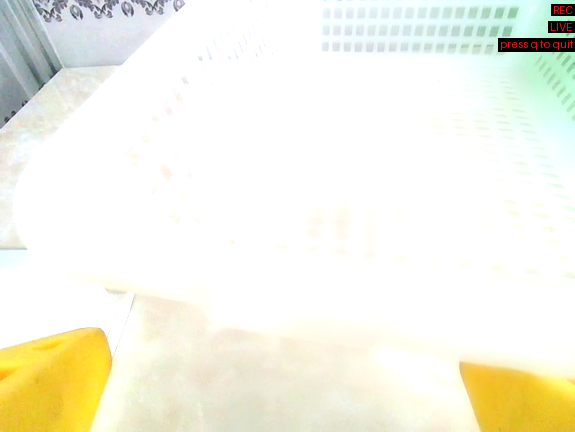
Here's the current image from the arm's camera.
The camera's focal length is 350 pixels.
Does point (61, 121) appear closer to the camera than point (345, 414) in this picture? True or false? false
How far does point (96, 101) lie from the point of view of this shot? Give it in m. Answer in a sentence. Point (96, 101) sits about 0.120m away.
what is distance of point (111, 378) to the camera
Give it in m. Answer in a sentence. The depth is 0.159m.
